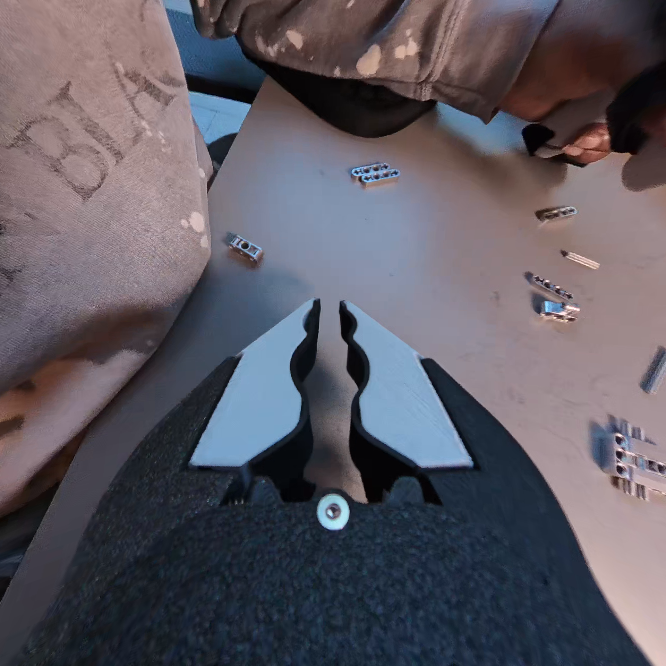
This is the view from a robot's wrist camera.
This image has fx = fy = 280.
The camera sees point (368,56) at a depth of 19.4 cm.
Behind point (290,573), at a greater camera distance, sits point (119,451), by 9.8 cm.
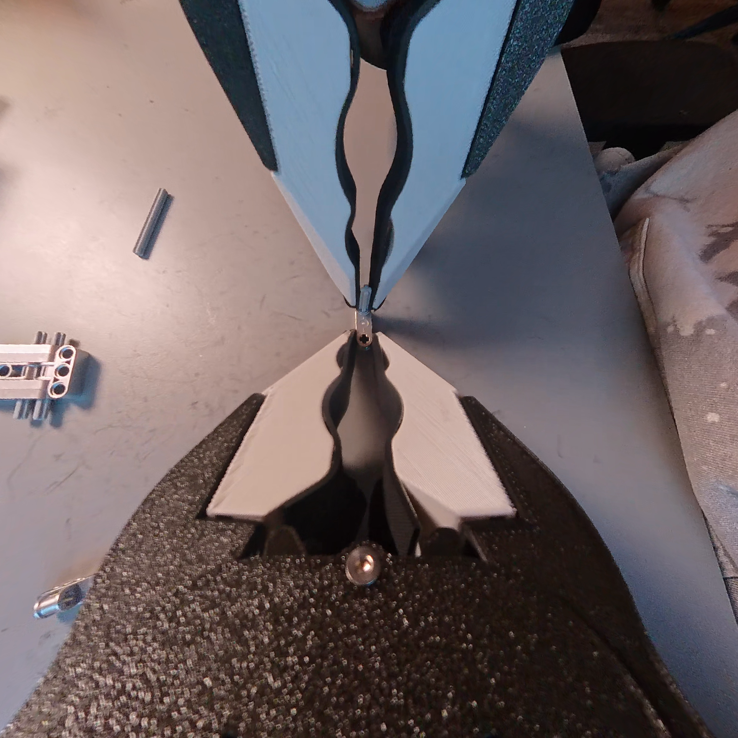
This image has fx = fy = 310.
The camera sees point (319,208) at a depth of 10.5 cm.
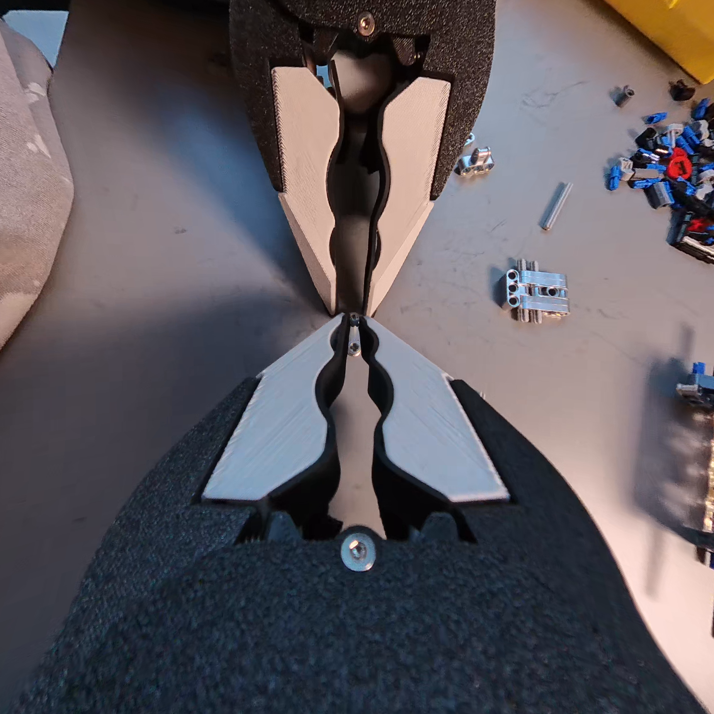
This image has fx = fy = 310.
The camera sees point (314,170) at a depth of 12.8 cm.
